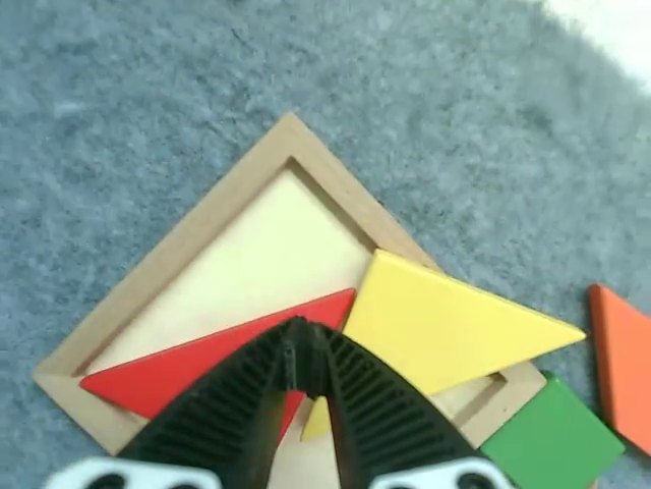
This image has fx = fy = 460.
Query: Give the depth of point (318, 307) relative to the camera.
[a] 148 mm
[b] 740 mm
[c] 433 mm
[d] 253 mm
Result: [a] 148 mm
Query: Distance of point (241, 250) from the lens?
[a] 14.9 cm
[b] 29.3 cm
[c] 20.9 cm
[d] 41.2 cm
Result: [a] 14.9 cm
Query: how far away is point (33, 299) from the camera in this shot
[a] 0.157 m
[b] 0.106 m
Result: [a] 0.157 m
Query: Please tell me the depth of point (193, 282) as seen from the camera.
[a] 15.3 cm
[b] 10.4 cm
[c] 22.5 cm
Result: [a] 15.3 cm
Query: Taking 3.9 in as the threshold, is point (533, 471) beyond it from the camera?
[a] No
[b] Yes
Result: [b] Yes
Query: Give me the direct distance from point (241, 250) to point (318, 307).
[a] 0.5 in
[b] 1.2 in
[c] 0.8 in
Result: [b] 1.2 in
